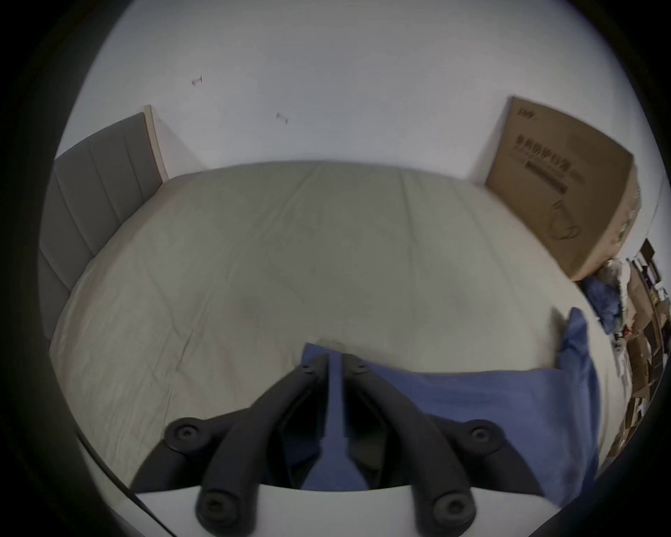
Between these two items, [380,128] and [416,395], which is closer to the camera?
[416,395]

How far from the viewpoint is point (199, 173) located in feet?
1.844

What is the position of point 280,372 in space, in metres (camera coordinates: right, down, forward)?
(-0.056, 0.104, 0.177)

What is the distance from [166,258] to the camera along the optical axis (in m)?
0.271

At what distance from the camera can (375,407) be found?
62 millimetres

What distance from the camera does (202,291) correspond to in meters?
0.234

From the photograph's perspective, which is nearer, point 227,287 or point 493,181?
point 227,287

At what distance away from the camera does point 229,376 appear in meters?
0.166

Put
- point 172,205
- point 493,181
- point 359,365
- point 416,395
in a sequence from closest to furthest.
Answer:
point 359,365, point 416,395, point 172,205, point 493,181

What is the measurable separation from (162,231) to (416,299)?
512 millimetres

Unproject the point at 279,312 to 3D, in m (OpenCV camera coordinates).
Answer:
(-0.067, 0.051, 0.225)

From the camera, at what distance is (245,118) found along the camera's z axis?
0.525m

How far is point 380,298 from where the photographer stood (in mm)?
249

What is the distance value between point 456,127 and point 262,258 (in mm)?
846

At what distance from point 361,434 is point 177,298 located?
0.931 ft

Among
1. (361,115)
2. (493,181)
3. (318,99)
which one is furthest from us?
(493,181)

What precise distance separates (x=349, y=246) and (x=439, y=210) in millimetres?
286

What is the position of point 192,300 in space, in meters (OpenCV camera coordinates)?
(-0.195, 0.043, 0.222)

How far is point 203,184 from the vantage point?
1.593ft

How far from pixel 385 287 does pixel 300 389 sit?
0.208 m

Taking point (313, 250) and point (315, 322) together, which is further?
point (313, 250)

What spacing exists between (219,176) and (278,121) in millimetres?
280

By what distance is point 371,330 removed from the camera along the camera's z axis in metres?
0.217
